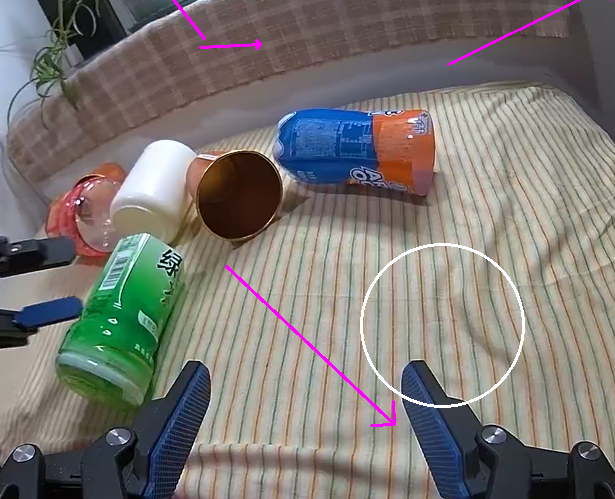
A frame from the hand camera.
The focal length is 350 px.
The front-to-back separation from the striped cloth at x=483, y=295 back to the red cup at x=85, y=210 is 11.5 cm.
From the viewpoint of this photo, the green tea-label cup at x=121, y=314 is 19.7 cm away.
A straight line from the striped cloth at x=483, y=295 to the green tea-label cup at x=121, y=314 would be 21.9 cm long.
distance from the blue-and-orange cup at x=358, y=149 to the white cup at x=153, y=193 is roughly 17.6 cm
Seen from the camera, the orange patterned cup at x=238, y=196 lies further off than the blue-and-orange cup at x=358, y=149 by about 5.8 cm.
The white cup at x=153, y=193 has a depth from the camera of 28.2 cm.
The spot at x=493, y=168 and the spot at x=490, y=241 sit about 8.2 cm from each other.
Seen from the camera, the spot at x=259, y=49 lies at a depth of 37.4 cm.
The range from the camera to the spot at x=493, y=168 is 24.8 cm.
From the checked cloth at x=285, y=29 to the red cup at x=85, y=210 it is 29.8 cm.
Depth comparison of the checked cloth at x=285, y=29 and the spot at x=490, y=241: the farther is the checked cloth at x=285, y=29.
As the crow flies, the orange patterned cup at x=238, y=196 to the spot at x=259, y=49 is 21.1 cm.
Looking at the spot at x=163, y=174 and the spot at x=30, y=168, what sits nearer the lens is the spot at x=163, y=174.
